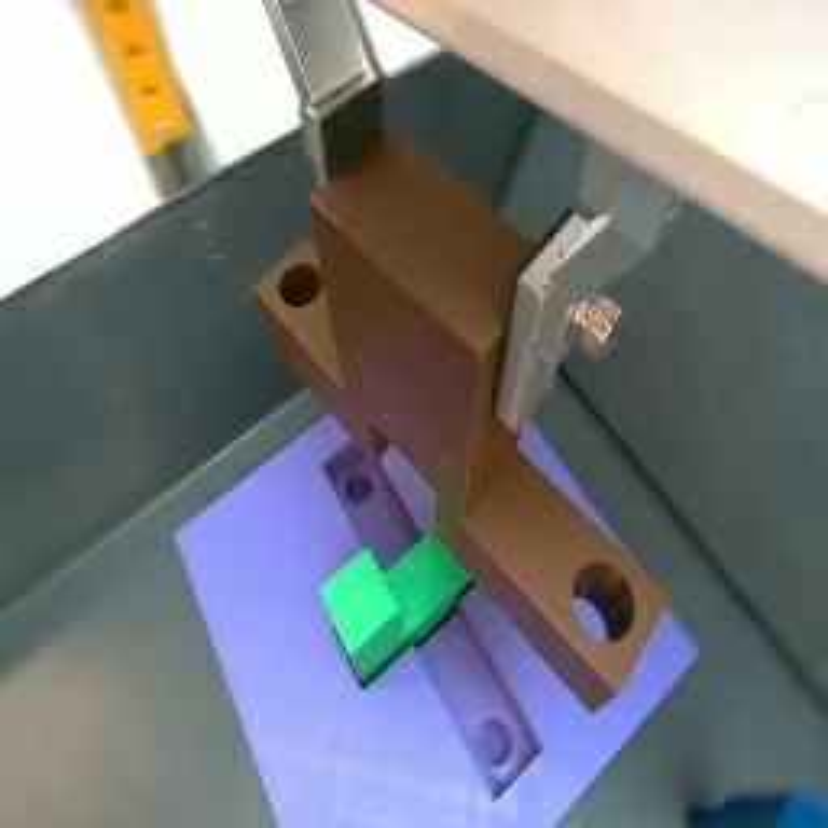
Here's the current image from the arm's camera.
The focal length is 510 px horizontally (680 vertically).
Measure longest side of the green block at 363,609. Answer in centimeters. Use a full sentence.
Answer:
Physically, the green block at 363,609 is about 5.6cm in length.
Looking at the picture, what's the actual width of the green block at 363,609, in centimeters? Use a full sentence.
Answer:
The span of the green block at 363,609 from edge to edge is 3.0cm.
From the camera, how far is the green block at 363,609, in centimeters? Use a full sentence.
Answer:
In camera coordinates, the green block at 363,609 has a depth of 24.9cm.
